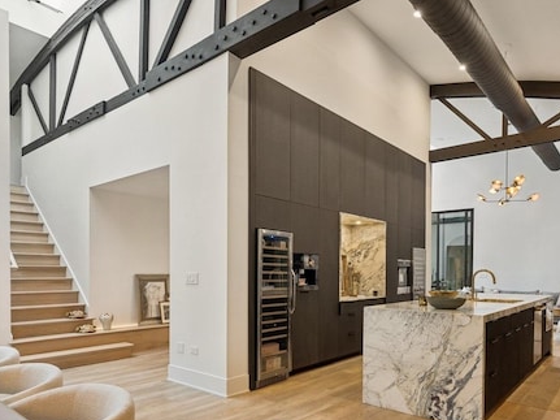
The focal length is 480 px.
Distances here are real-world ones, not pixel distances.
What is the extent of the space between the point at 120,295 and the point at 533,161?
34.7 ft

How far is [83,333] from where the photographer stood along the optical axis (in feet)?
21.2

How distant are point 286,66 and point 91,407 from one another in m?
4.50

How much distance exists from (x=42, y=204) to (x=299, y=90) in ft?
17.8

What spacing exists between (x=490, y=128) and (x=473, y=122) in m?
0.93

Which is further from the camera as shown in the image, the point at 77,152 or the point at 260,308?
the point at 77,152

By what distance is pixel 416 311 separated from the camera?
414cm

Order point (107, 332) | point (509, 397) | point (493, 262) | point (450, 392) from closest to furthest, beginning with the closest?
point (450, 392), point (509, 397), point (107, 332), point (493, 262)

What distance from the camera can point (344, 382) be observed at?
5173 mm

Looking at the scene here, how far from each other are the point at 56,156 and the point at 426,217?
6.59 m

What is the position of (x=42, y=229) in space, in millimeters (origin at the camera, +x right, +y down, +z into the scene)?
(-4125, 339, 8324)

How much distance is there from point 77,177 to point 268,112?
3.73m

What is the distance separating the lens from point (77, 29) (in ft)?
25.8

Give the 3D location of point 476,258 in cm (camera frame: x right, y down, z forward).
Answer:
(531, 130, 1312)

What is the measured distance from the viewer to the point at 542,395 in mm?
4793

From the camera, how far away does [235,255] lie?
482cm

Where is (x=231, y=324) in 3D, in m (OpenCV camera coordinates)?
(-0.48, 1.13, 4.75)

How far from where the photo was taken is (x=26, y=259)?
7.49 m

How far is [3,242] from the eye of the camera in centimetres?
587

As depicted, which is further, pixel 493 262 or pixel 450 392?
pixel 493 262

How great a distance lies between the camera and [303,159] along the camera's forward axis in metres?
5.74

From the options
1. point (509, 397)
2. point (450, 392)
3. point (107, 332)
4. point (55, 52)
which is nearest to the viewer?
point (450, 392)

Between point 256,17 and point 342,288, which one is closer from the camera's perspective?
point 256,17
